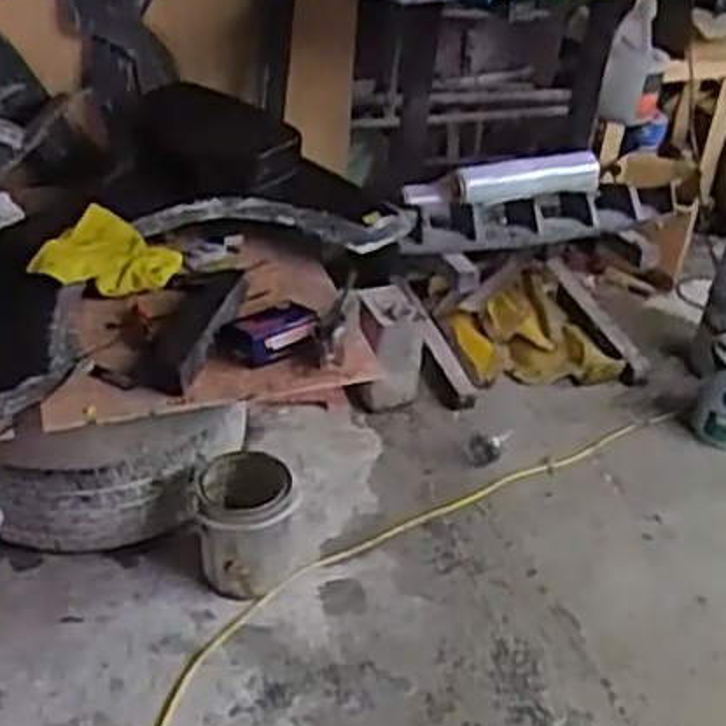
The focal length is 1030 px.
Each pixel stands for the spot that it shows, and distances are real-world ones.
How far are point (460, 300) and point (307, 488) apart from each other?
2.350ft

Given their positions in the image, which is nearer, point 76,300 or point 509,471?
point 76,300

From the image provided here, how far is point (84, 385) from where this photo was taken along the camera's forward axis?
1.637m

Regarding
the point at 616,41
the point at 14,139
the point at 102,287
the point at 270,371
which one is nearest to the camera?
the point at 270,371

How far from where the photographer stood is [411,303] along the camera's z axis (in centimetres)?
222.1

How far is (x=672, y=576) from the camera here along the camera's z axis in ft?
6.586

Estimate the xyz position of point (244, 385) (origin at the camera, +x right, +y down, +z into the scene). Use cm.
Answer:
(-19.2, 3.6, 166.7)

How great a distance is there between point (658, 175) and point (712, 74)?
298 millimetres

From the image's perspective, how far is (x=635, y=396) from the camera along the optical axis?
2406mm

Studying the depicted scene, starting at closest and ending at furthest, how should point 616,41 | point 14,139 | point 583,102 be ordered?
1. point 14,139
2. point 616,41
3. point 583,102

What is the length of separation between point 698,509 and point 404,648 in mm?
735

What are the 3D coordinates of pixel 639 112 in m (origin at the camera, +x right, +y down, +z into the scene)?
(0.662, -0.599, 2.455)

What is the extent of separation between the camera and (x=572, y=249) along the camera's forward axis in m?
2.595

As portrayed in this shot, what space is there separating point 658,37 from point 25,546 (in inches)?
67.03

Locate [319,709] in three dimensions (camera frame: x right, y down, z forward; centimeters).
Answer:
(-7.2, 56.6, 171.7)

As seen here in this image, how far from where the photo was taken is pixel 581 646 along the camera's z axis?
6.043ft

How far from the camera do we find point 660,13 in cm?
219.9

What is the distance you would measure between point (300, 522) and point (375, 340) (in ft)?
1.446

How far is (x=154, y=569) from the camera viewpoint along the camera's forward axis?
1.952m

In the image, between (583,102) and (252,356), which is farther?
(583,102)

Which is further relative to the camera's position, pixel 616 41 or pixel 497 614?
pixel 616 41

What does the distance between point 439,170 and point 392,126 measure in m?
0.206

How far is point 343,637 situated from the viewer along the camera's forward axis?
1832 millimetres
